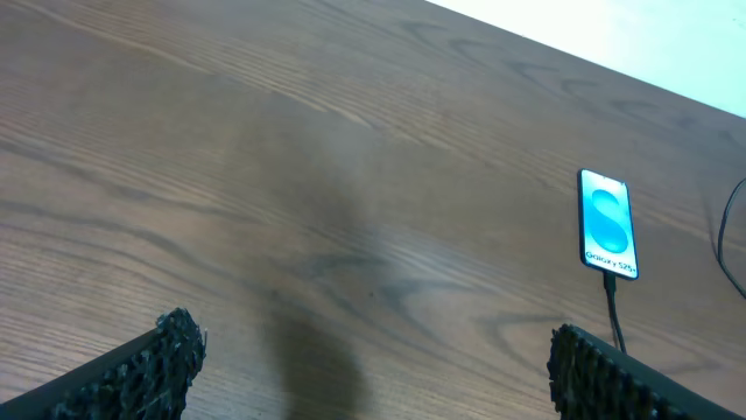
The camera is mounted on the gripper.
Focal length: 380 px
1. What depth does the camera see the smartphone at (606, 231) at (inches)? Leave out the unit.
19.6
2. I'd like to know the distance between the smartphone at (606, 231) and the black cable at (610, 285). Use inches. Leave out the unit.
3.0
